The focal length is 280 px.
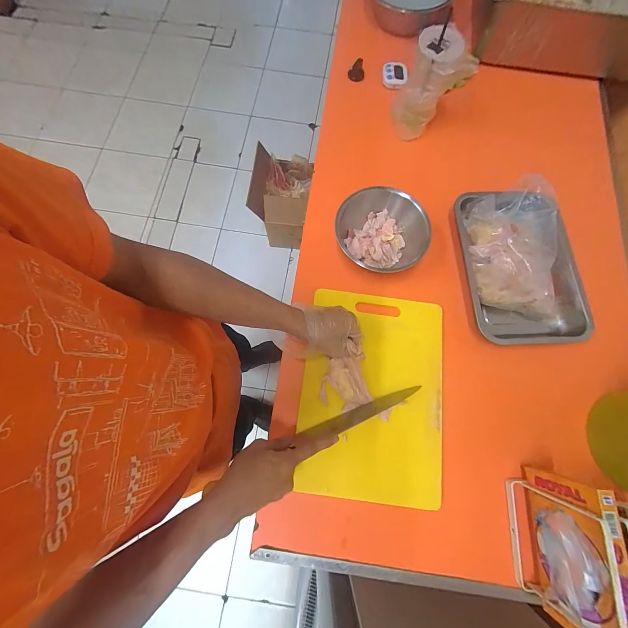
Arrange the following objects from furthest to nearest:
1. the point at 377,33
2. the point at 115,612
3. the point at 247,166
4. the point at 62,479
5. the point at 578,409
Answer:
the point at 247,166 → the point at 377,33 → the point at 578,409 → the point at 115,612 → the point at 62,479

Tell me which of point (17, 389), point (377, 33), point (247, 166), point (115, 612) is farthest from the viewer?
point (247, 166)

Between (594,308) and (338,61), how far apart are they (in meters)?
0.91

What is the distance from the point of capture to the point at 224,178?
1.66m

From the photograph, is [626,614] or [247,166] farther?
[247,166]

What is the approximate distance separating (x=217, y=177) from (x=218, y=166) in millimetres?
70

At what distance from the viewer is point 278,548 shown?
0.43 metres

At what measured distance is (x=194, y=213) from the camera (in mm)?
1532

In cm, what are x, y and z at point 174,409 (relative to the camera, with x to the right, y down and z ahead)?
(-16.4, 11.2, 32.6)

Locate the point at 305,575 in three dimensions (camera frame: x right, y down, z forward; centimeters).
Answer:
(-3.3, 103.8, 110.4)

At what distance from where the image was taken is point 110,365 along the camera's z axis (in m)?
0.24

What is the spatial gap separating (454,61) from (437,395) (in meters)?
0.63

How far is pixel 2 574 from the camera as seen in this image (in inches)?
6.04

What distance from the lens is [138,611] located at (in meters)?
0.29

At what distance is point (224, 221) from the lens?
5.118 ft

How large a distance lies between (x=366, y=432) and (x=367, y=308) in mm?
228

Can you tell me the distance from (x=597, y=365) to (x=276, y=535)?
66.9 centimetres

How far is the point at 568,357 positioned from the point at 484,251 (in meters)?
0.27

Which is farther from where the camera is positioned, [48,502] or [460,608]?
[460,608]

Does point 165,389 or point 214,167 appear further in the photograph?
point 214,167

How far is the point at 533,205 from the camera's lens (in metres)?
0.58

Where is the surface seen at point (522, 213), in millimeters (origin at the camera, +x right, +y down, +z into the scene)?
(442, -213, 591)

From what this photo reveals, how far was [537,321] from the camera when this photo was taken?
1.828ft
